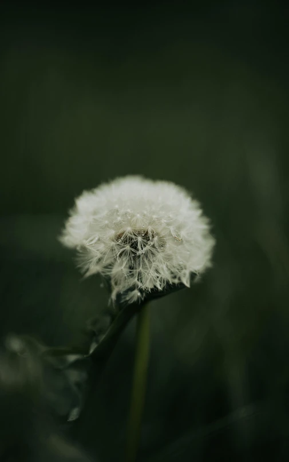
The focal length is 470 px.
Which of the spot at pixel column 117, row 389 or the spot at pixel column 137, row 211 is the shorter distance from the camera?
The spot at pixel column 137, row 211

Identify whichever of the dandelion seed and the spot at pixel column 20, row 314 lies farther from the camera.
The spot at pixel column 20, row 314

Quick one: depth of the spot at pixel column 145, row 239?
0.133 meters

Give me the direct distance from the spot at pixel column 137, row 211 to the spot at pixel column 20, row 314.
0.069 meters

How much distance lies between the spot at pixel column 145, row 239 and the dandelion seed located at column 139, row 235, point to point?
0.002 meters

